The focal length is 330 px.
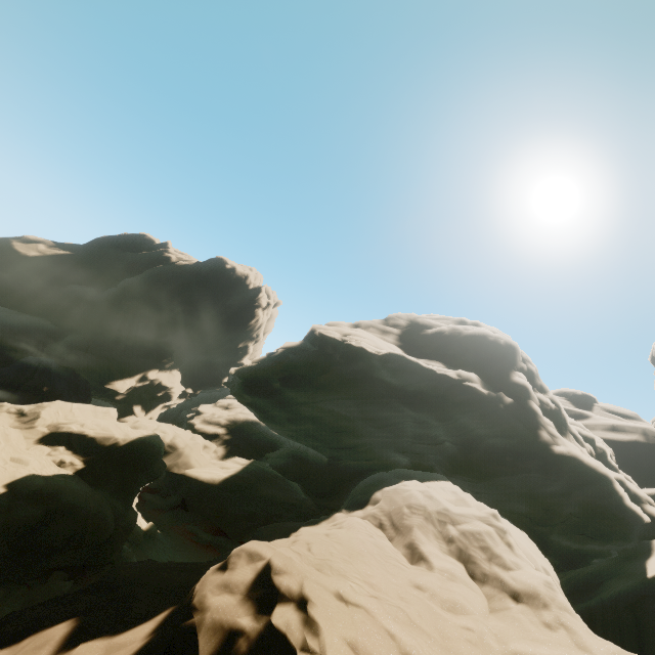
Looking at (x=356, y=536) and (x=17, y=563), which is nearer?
(x=356, y=536)

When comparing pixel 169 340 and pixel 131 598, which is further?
pixel 169 340

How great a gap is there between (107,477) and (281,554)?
16.6 metres

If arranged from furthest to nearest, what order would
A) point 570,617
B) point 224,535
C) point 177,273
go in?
1. point 177,273
2. point 224,535
3. point 570,617

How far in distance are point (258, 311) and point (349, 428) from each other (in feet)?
115

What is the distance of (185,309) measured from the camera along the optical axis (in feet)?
152

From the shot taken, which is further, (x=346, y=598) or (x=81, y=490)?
(x=81, y=490)

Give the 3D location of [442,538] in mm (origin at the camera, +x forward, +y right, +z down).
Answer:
(9812, 3450, 6332)

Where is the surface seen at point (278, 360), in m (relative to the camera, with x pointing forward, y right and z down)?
(20.25, -3.01, 2.06)

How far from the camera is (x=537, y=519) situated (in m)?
25.6

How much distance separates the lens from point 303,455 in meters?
29.7

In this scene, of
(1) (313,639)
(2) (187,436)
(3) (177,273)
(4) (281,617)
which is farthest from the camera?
(3) (177,273)

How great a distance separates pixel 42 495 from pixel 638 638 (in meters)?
31.8

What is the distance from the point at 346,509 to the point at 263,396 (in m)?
11.0

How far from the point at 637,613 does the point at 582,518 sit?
763 centimetres

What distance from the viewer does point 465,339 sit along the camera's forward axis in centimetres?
2752

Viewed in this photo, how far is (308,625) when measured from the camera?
5.76 metres

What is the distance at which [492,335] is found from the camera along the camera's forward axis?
28.8m

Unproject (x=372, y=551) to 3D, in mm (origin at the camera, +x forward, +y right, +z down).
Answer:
(8617, 1171, 5884)

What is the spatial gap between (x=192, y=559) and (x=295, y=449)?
36.9 ft

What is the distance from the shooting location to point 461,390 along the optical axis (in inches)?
805

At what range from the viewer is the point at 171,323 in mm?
45344

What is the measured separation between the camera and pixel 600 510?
2484cm
